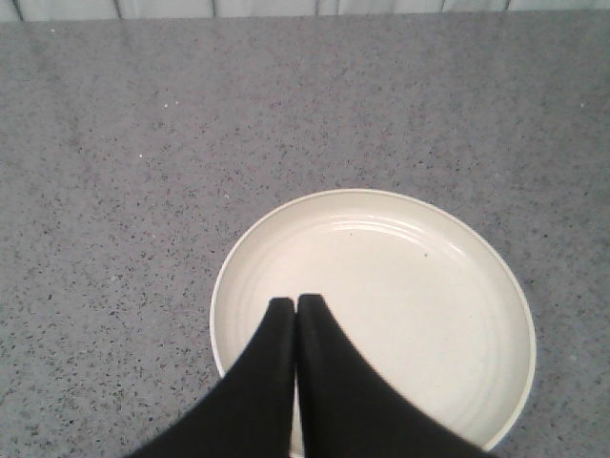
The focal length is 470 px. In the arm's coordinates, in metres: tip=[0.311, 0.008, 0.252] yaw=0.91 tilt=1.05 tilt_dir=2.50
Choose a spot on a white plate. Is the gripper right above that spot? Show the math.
White plate: at (424, 298)
Going straight down, the gripper lands: below the picture
Offset right in the picture ~ 0.088 m
Offset up in the picture ~ 0.103 m
Picture right, in the arm's axes = (cos(yaw), sin(yaw)) = (cos(0.91), sin(0.91)) = (0.614, 0.790)
Picture up, in the arm's axes = (-sin(yaw), cos(yaw)) = (-0.790, 0.614)
Move = offset right * picture right + offset up * picture up = 0.088 * (0.614, 0.790) + 0.103 * (-0.790, 0.614) = (-0.027, 0.133) m
Target = tip + move = (0.311, 0.008) + (-0.027, 0.133) = (0.284, 0.141) m
Length of the move = sqrt((-0.027)**2 + 0.133**2) = 0.136 m
Lined up (within 0.02 m)? 0.136 >= 0.02, so no
